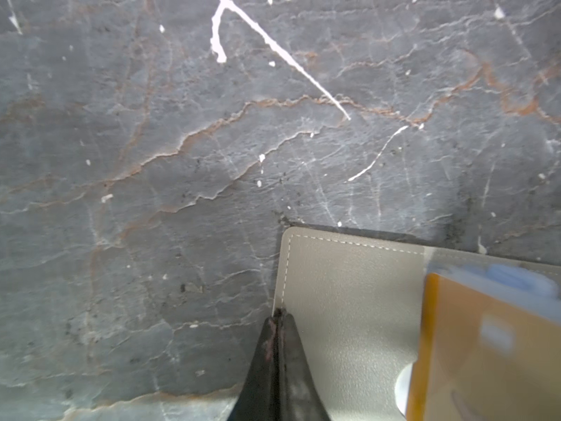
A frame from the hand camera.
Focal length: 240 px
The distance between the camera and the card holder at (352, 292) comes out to 9.9 cm.
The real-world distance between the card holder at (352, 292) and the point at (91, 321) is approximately 10.6 cm.
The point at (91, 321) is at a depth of 9.5 cm.
